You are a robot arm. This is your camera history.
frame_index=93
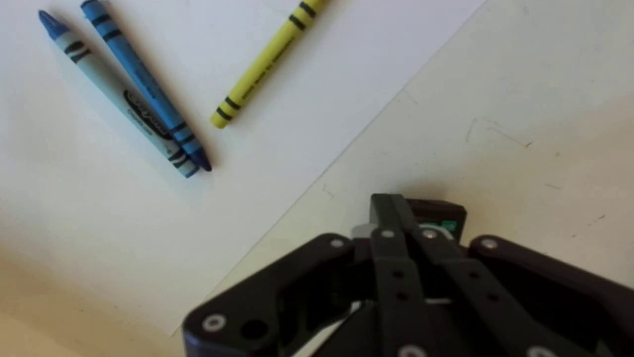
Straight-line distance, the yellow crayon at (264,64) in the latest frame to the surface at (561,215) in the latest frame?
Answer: In the real scene, the yellow crayon at (264,64) in the latest frame and the surface at (561,215) in the latest frame are separated by 6.8 inches, point to point.
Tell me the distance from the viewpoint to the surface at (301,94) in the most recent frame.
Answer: The surface at (301,94) in the most recent frame is at a depth of 6.6 inches.
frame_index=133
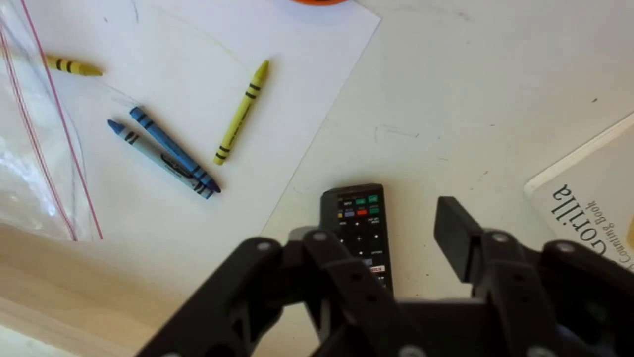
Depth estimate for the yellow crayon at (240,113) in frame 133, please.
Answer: The depth of the yellow crayon at (240,113) in frame 133 is 10.2 inches.
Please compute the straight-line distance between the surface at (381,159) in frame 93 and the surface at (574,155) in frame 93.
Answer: distance from the surface at (381,159) in frame 93 to the surface at (574,155) in frame 93 is roughly 3.8 inches
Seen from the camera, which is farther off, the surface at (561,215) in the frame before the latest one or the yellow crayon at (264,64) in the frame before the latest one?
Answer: Between the surface at (561,215) in the frame before the latest one and the yellow crayon at (264,64) in the frame before the latest one, the object deeper in the scene is the surface at (561,215) in the frame before the latest one.
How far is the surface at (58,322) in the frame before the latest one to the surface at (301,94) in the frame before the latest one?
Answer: Measured in 3D, the distance from the surface at (58,322) in the frame before the latest one to the surface at (301,94) in the frame before the latest one is 8.2 inches.
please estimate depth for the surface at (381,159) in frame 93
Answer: The estimated depth of the surface at (381,159) in frame 93 from the camera is 7.2 inches.
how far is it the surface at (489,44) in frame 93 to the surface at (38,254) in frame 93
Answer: Going straight from the surface at (489,44) in frame 93 to the surface at (38,254) in frame 93 covers 10.2 inches.
